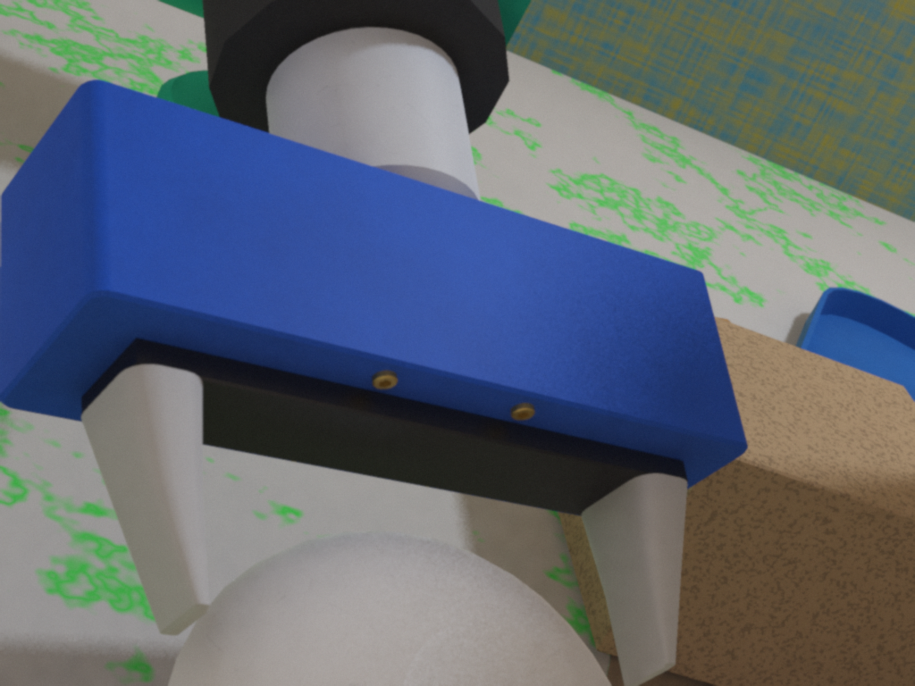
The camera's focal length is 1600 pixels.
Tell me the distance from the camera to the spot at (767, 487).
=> roughly 0.456 m
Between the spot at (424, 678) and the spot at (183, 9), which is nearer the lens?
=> the spot at (424, 678)
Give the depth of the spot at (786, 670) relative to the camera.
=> roughly 0.489 m
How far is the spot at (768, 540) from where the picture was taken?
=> roughly 0.465 m
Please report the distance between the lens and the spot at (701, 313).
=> roughly 0.372 m
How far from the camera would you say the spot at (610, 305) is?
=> roughly 0.353 m
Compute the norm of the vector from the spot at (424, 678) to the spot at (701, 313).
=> roughly 0.130 m
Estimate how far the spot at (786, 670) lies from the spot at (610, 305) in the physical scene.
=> roughly 0.187 m
